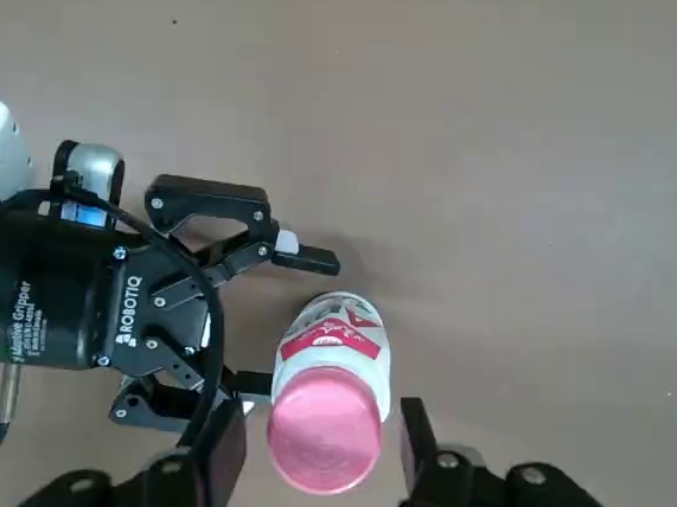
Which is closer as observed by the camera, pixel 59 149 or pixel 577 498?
pixel 577 498

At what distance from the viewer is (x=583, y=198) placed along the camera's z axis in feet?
1.146

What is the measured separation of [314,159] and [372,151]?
4.5 cm

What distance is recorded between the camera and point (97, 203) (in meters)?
0.210

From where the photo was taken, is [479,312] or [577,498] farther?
[479,312]

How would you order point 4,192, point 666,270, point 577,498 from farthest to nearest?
point 666,270 → point 4,192 → point 577,498

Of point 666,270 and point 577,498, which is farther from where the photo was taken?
point 666,270

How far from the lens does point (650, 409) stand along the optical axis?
0.348 m

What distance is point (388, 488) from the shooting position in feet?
1.161

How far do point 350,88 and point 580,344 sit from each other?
267mm

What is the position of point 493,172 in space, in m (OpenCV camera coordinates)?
(0.120, -0.063, 0.351)

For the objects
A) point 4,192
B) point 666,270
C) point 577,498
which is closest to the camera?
point 577,498

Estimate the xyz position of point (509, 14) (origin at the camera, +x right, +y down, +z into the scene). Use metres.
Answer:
(0.133, -0.186, 0.351)

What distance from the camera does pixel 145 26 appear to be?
360mm

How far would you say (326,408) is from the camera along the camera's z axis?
0.144 meters

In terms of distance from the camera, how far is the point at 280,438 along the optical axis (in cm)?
14.4

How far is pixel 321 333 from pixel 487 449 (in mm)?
239

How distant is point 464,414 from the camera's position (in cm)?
35.2

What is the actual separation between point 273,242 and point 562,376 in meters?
0.257

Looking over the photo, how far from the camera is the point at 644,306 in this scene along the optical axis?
0.348 metres

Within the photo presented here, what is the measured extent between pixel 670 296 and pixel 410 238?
20.7cm

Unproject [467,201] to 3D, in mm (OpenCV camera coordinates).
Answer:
(100, -40, 352)

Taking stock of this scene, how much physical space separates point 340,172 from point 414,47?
4.43 inches
